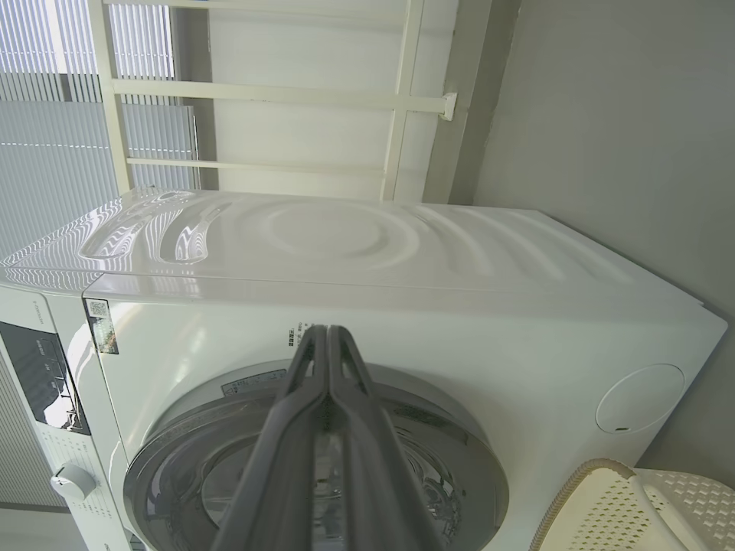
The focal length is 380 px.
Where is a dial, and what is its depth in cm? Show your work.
Location: (73, 481)
Edge pixels: (58, 468), (87, 495)
Size in pixels = sqrt((87 - 58)**2 + (495 - 468)**2) = 40 px
Real size ~ 5.3 cm
Distance from the camera = focal length * real size / size in pixels = 380 * 5.3 / 40 = 50.4 cm
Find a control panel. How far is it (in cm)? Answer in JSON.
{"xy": [41, 374], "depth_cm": 41.3}
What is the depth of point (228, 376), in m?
0.41
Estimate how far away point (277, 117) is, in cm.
116.5
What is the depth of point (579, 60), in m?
0.63
